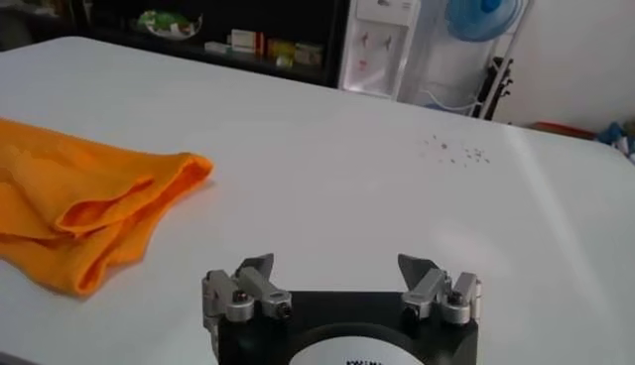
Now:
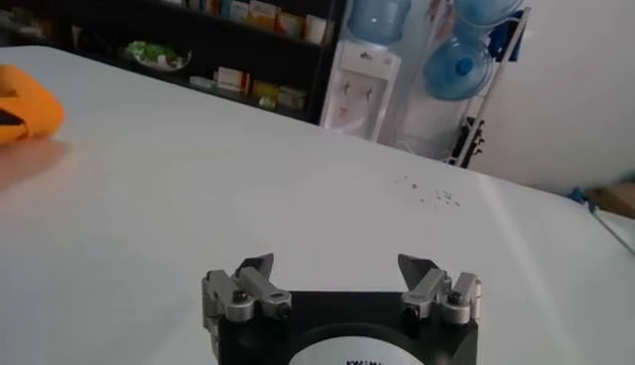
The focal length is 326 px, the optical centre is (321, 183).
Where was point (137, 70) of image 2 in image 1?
[152, 42]
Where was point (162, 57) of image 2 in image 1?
[174, 25]
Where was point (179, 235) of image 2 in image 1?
[236, 215]
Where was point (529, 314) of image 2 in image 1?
[556, 264]
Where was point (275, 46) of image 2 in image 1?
[286, 0]
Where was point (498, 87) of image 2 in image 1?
[529, 20]
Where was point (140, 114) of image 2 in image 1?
[175, 99]
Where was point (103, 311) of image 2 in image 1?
[191, 286]
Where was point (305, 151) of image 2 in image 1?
[334, 120]
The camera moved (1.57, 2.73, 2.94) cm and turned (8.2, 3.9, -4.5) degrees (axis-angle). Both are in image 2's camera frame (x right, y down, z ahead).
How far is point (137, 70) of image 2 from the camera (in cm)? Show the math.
Match in image 1: (152, 42)
Lens distortion: small
Corrected for the turn = (152, 42) rotated by (-8.2, -3.9, 4.5) degrees = (143, 77)
Shift in y = 77 − 70 = 7 px, too small to triangulate
Depth ≈ 179.9 cm
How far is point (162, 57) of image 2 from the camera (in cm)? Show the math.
Match in image 1: (174, 25)
Lens distortion: small
Corrected for the turn = (174, 25) rotated by (-8.2, -3.9, 4.5) degrees = (167, 64)
Shift in y = 64 − 57 = 7 px, too small to triangulate
Depth ≈ 175.4 cm
